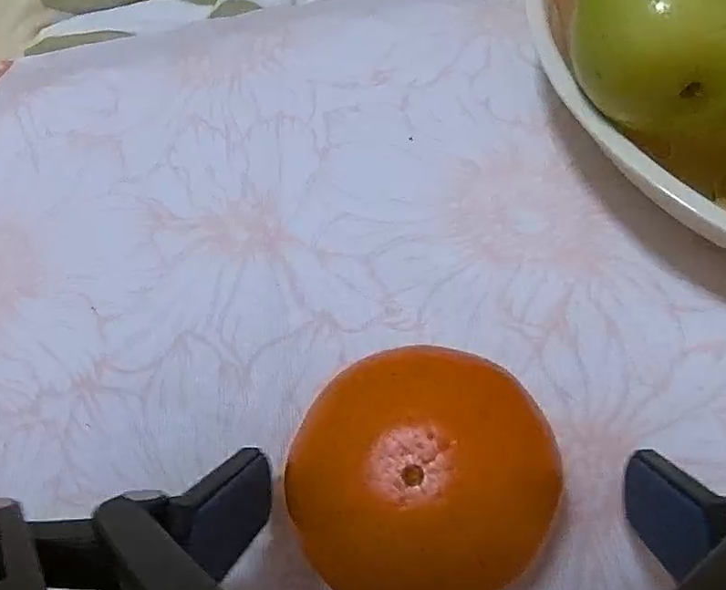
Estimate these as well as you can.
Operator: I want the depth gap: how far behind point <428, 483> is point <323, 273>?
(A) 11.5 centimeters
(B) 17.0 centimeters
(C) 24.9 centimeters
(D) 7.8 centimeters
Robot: D
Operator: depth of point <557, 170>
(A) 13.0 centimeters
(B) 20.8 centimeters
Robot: B
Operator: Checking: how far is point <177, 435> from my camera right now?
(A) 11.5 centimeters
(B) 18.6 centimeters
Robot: B
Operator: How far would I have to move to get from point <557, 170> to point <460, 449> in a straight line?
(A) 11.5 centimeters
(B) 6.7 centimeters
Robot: A
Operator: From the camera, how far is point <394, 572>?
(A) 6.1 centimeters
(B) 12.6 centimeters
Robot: B
